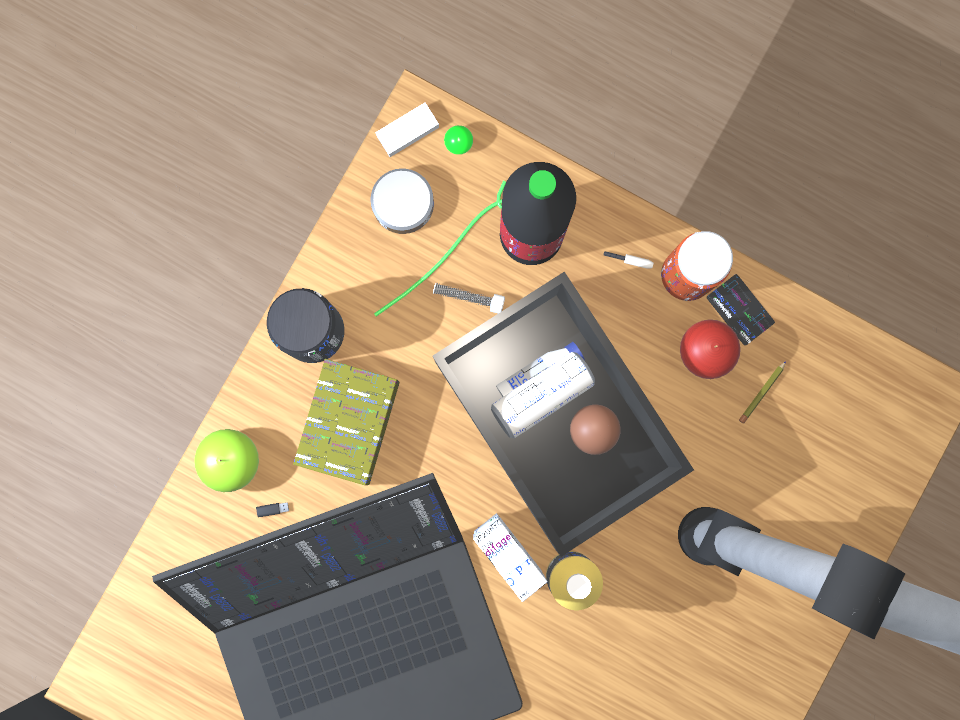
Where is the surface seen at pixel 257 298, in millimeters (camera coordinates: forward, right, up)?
(2489, -445, 123)

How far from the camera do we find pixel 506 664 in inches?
65.07

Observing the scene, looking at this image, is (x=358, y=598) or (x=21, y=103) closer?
(x=358, y=598)

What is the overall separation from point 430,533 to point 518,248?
15.16 inches

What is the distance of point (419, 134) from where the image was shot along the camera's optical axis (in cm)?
170.4

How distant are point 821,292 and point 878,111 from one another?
389 mm

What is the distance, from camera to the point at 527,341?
169.6cm

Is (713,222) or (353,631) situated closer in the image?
(353,631)

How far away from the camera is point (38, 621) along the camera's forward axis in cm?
243.8

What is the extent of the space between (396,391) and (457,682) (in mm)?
395

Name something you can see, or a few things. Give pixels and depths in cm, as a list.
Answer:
- box (346, 422): 163.0 cm
- pencil (762, 393): 168.5 cm

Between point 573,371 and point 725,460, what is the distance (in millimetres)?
258

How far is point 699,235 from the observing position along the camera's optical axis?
156.3 cm

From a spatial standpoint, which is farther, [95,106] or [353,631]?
[95,106]

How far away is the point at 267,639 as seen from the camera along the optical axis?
165.6cm

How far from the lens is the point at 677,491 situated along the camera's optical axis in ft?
5.52

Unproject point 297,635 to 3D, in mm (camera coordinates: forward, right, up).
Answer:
(1656, -243, -367)

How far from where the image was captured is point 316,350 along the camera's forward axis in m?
1.58
